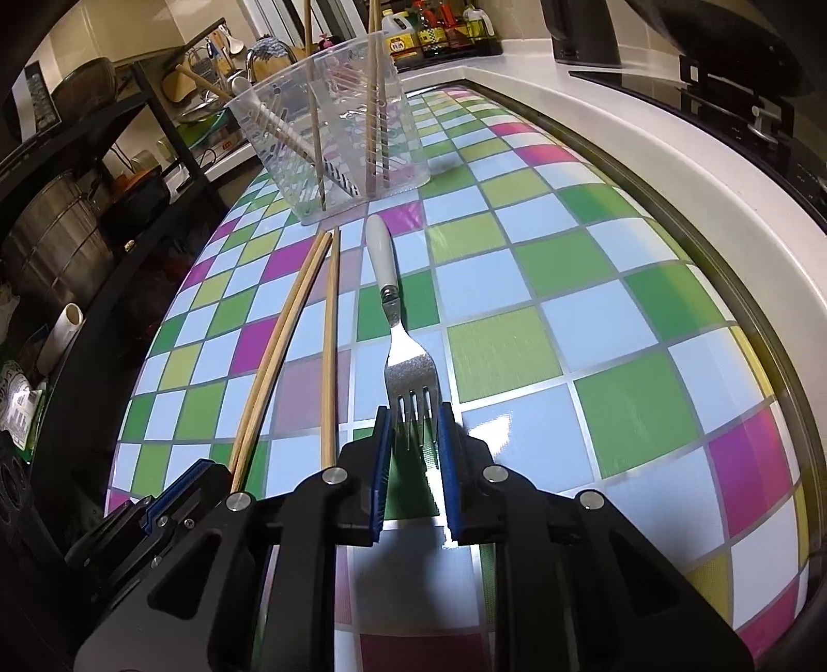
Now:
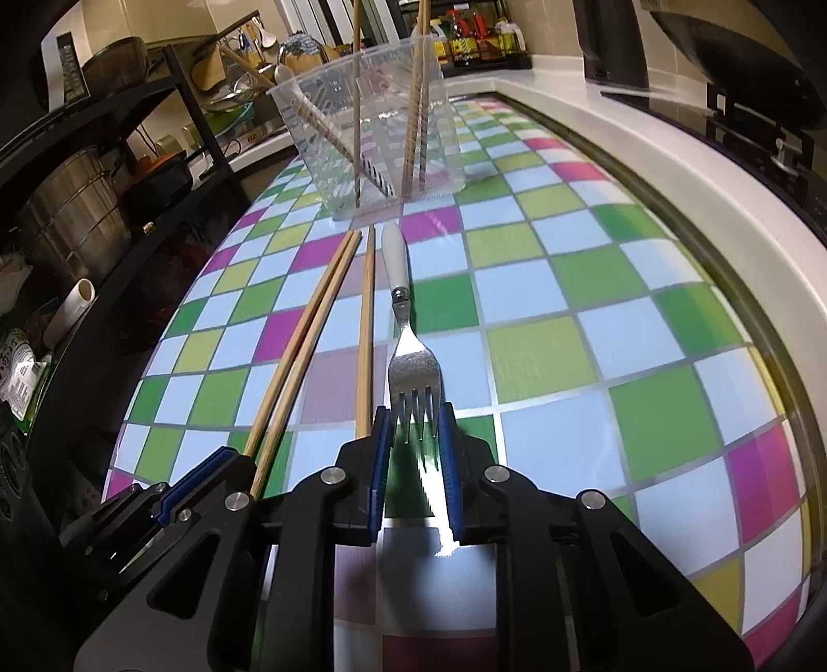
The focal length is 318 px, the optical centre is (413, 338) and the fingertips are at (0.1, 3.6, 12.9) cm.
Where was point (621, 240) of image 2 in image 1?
[588, 222]
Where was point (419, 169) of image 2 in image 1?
[382, 167]
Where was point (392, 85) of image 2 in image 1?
[362, 79]
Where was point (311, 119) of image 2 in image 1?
[270, 127]
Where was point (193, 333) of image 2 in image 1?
[174, 349]
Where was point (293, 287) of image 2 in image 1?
[265, 296]
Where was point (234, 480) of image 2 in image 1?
[209, 490]
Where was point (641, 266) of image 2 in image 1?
[610, 248]
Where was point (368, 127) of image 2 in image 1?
[328, 130]
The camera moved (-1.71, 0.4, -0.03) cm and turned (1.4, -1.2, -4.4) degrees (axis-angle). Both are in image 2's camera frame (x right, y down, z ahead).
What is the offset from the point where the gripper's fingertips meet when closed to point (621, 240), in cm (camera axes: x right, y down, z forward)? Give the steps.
Same point in image 1: (588, 222)
Lens distortion: too large to triangulate
Depth by eye ≈ 17.5 cm
Right of the camera ≈ 14.1 cm
Down from the camera ≈ -6.7 cm
Offset = (right, down, depth) - fingertips = (14.1, -6.7, 17.5) - (0.1, 3.6, 12.9) = (14.0, -10.3, 4.6) cm
Between the fingers? no
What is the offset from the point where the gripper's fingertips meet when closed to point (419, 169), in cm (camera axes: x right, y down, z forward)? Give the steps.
Same point in image 1: (382, 167)
Lens distortion: too large to triangulate
Depth by eye ≈ 26.8 cm
Right of the camera ≈ 0.6 cm
Down from the camera ≈ -15.8 cm
Offset = (right, down, depth) - fingertips = (0.6, -15.8, 26.8) - (0.1, 3.6, 12.9) = (0.5, -19.4, 13.9) cm
Between the fingers? no
